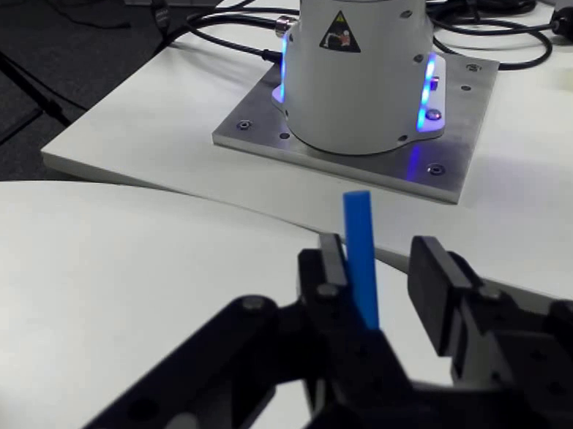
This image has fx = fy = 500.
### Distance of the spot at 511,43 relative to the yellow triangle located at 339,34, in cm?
around 35.1 centimeters

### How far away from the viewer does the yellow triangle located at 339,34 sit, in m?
around 0.421 meters

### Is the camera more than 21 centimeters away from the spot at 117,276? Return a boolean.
true

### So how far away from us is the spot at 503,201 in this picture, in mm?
around 453 millimeters

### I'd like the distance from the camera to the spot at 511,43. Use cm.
around 66.1 centimeters

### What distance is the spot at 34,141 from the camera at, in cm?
around 179.0 centimeters

